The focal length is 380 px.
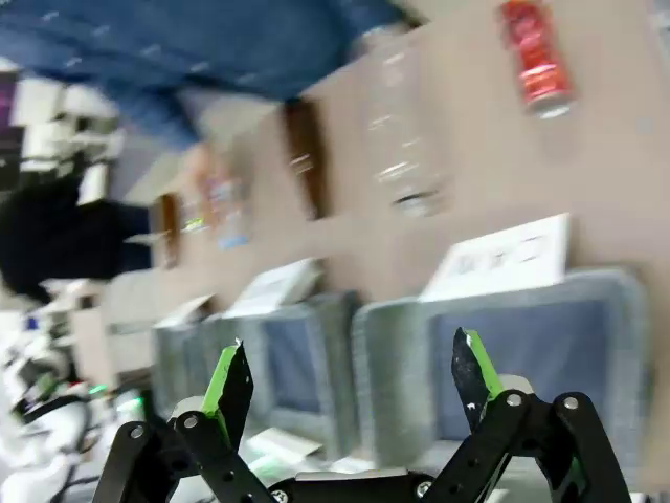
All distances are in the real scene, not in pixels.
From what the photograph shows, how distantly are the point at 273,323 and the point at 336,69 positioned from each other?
44.5 centimetres

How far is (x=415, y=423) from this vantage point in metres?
0.435

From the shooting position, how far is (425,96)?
445mm

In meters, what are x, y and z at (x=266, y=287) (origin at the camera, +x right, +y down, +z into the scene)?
(-0.105, 0.044, 0.573)

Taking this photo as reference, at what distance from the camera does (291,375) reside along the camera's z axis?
24.56 inches

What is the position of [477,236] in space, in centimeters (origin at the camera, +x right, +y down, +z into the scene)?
(16.1, -2.6, 41.0)

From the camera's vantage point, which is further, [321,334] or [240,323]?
[240,323]

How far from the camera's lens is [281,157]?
25.22 inches

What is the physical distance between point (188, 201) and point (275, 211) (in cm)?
35.3

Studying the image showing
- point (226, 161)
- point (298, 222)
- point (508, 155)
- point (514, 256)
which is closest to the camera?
point (514, 256)

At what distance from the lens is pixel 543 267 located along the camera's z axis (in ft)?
0.916

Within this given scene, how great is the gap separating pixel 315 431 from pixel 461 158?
17.89 inches

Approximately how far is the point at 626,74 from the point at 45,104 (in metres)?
6.289

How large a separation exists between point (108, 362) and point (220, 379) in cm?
192.4

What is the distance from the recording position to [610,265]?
30.8 centimetres

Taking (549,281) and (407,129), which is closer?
(549,281)

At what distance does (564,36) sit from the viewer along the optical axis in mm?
312

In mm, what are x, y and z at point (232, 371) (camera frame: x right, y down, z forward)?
(-36, 39, 125)

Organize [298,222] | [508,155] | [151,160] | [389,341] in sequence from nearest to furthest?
[508,155], [389,341], [298,222], [151,160]

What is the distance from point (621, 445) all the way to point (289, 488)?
1.240ft

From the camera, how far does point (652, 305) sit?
277 millimetres

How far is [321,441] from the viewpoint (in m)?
0.533

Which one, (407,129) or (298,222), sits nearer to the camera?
(407,129)
